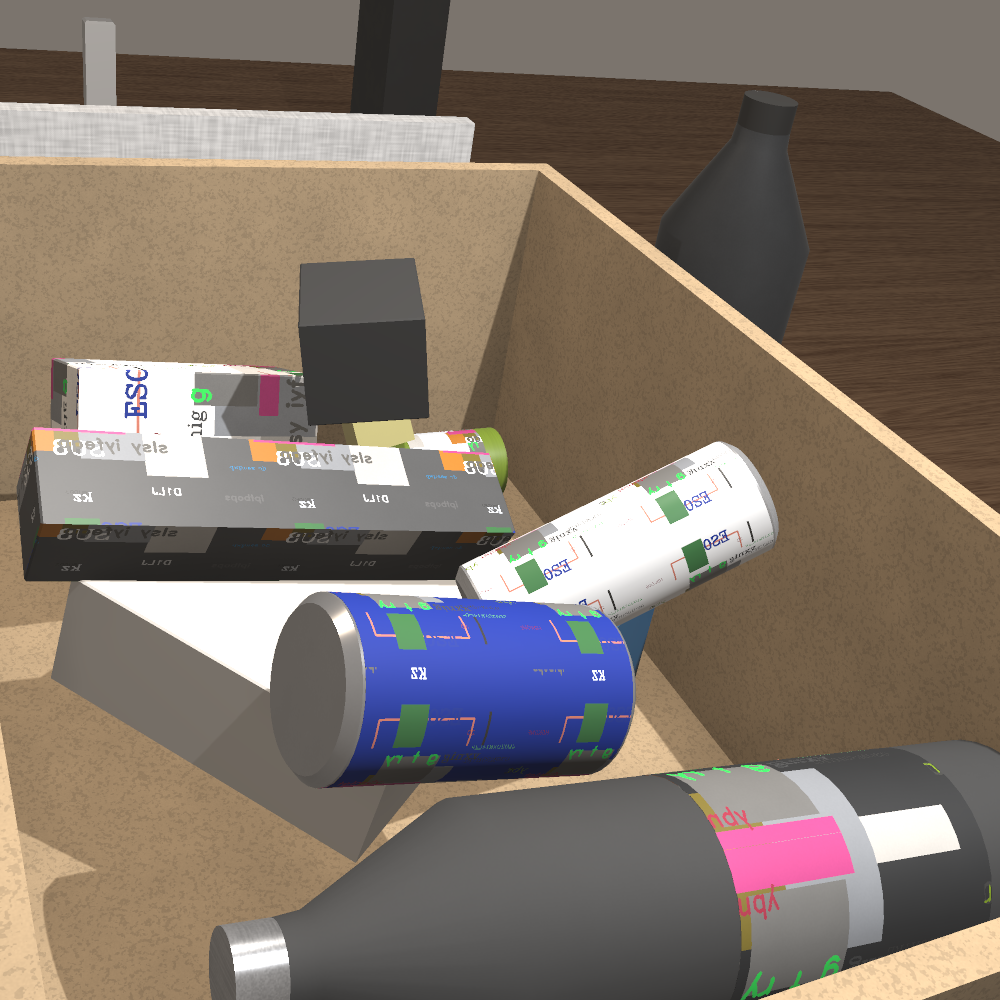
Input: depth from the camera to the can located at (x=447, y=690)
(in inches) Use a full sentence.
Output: Along the camera's viewing axis, the can located at (x=447, y=690) is 16.1 inches out.
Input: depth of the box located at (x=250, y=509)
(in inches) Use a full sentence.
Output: Along the camera's viewing axis, the box located at (x=250, y=509) is 19.7 inches out.
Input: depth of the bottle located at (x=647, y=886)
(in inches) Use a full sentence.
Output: Along the camera's viewing axis, the bottle located at (x=647, y=886) is 15.1 inches out.
